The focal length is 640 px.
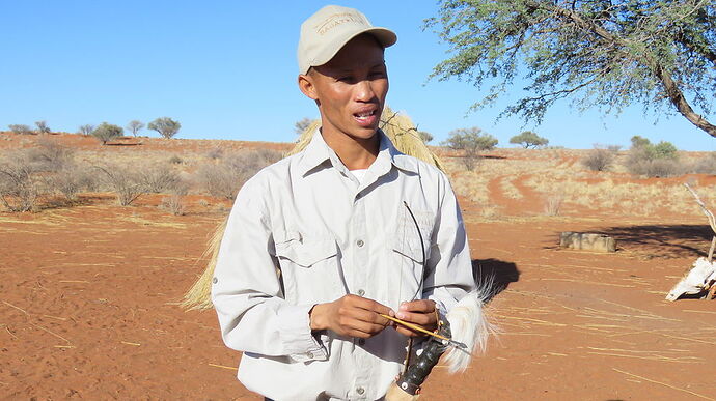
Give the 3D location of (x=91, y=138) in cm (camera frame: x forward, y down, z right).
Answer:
(4822, -470, -2008)

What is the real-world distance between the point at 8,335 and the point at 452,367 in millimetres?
4889

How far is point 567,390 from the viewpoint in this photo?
434cm

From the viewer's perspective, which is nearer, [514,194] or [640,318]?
[640,318]

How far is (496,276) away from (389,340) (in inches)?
289

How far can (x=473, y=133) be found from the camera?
4834 centimetres

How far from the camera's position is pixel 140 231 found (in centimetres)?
1220

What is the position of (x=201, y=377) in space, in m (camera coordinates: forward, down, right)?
(4.51, 1.25, -1.10)

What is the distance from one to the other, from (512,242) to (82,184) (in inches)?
529

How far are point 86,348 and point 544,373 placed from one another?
349cm

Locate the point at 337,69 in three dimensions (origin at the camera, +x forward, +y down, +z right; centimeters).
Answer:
(153, -31, -5)

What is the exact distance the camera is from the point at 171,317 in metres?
6.04

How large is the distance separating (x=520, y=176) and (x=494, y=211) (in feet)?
52.1

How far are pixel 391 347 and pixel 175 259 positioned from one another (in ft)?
26.7

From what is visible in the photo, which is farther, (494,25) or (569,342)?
(494,25)

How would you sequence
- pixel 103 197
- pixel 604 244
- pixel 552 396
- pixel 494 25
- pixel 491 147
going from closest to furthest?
pixel 552 396
pixel 494 25
pixel 604 244
pixel 103 197
pixel 491 147

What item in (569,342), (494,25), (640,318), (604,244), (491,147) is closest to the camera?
(569,342)

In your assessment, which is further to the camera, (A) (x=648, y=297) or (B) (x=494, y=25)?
(B) (x=494, y=25)

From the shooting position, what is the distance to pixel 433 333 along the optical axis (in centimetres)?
141

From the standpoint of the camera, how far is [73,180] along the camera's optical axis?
675 inches

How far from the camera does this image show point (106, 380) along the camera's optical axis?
4.34m

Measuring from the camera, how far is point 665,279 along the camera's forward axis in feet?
28.9

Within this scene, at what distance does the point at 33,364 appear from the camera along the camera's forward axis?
4590 mm
